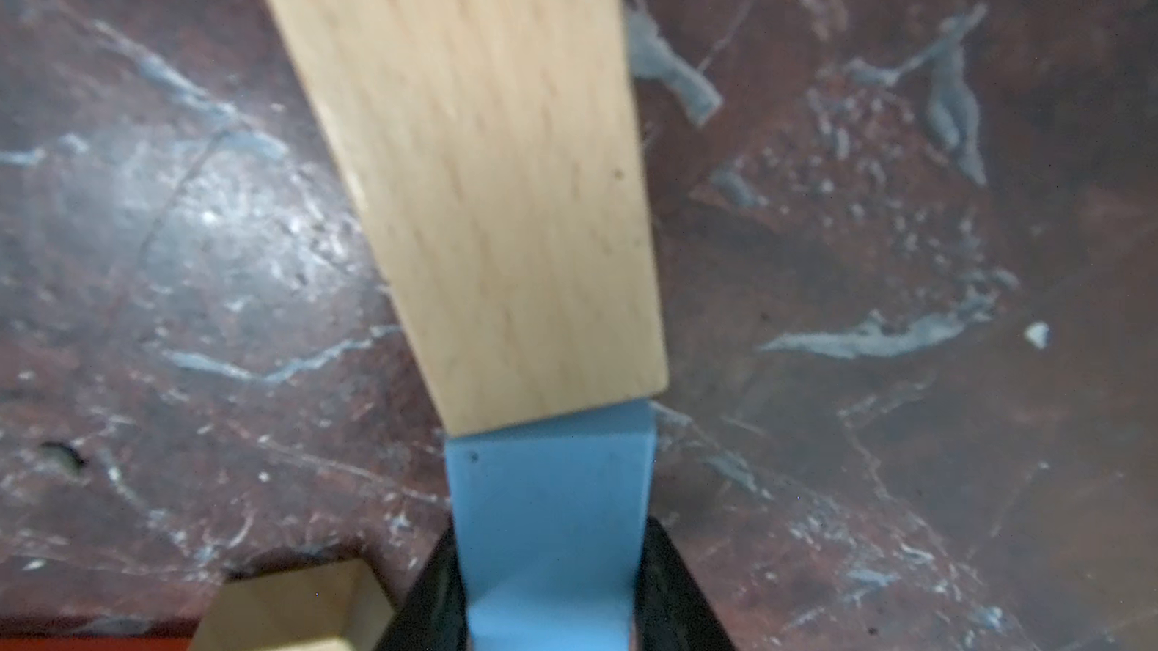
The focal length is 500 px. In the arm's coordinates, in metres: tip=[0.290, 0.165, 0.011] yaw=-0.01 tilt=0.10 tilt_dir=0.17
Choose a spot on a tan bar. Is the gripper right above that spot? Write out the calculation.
Tan bar: at (467, 135)
Going straight down, the gripper lands at: (554, 543)
Offset right in the image ≈ -0.010 m
Offset up in the image ≈ 0.076 m
Image right, in the arm's axes = (cos(yaw), sin(yaw)) = (cos(-0.01), sin(-0.01)) = (1.000, -0.010)
Image up, in the arm's axes = (-sin(yaw), cos(yaw)) = (0.010, 1.000)
Move = offset right × image right + offset up × image up = -0.010 × (1.000, -0.010) + 0.076 × (0.010, 1.000) = (-0.009, 0.076) m
Goal = tip + move = (0.290, 0.165) + (-0.009, 0.076) = (0.281, 0.241) m
Distance to move = √((-0.009)² + 0.076²) = 0.077 m
Lined up (within 0.02 m)? 0.077 ≥ 0.02, so no
